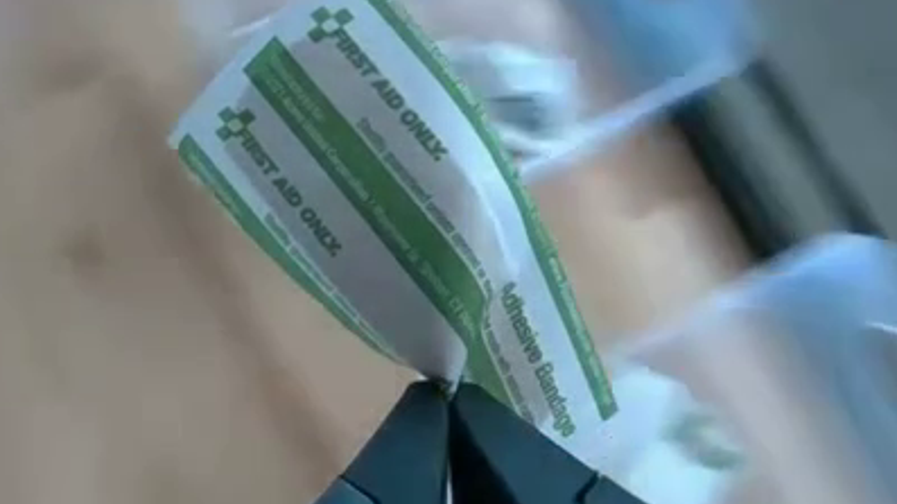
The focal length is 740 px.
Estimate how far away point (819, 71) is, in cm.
163.0
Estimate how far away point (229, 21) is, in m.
0.32
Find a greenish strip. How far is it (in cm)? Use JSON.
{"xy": [328, 134], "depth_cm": 10.5}
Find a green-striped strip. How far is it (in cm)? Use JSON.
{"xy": [193, 154], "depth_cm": 10.9}
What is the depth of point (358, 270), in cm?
10.8
